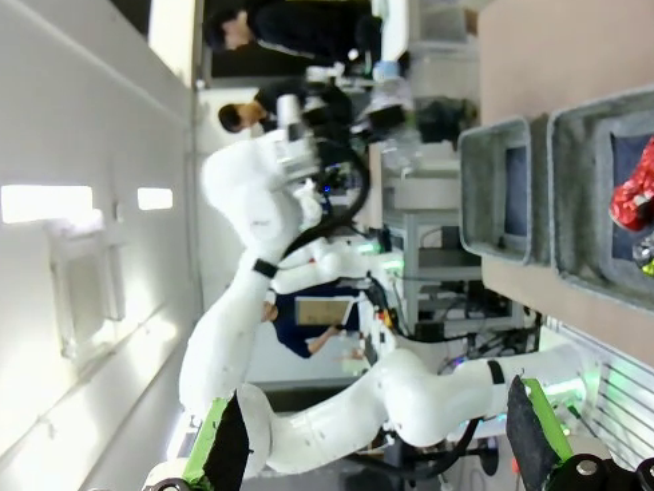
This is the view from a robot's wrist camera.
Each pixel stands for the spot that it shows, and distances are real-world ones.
How much distance lies between point column 421, row 331 and point column 58, row 115, point to point? No need to be exact.
2.4 m
Give me the depth of point column 100, row 44. No need to be exact.
3.0 m
What's the range from the camera to point column 476, row 173? No need to be exact.
0.9 m
What is the distance between point column 627, row 448 and point column 476, row 173, measured point to point? No need to be exact.
0.6 m
Point column 627, row 448: more than 0.44 m from the lens or not? Return a boolean.
true
Determine the additional camera distance of point column 479, row 468 over point column 421, row 331. No need to be exact.
0.9 m
Find the real distance, not the image one, between point column 100, row 44 and point column 479, row 468. No need to be exact.
4.2 m
